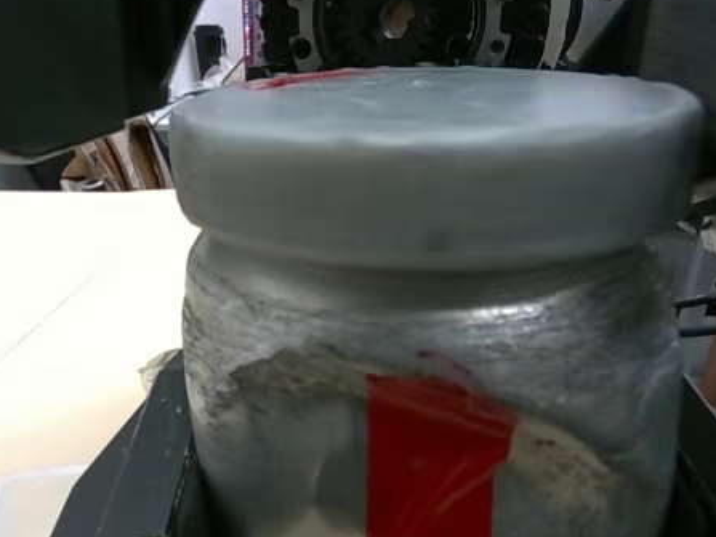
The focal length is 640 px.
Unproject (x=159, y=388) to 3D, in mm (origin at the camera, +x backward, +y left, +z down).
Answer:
(-74, 24, 14)

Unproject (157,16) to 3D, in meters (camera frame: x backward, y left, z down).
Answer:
(-0.103, 0.033, -0.041)

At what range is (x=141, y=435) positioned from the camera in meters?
0.067

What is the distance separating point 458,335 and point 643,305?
0.061 feet

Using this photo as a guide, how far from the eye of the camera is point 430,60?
0.128m

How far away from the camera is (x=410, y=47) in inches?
4.95

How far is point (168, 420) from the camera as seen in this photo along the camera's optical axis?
69 mm

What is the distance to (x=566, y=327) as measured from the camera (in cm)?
5.6

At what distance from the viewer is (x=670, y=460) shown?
0.062 metres

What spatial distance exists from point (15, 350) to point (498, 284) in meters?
0.462

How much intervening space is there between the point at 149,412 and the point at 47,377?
38.1 centimetres

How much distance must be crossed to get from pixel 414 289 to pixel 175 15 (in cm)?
7.6

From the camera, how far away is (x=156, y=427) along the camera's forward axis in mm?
68

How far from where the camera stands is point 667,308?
0.062 meters

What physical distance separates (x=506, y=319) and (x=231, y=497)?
3.3 centimetres

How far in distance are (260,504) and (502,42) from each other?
0.102m

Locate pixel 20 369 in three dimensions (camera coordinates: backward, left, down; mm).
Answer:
(-410, 227, 68)

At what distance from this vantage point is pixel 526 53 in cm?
13.1
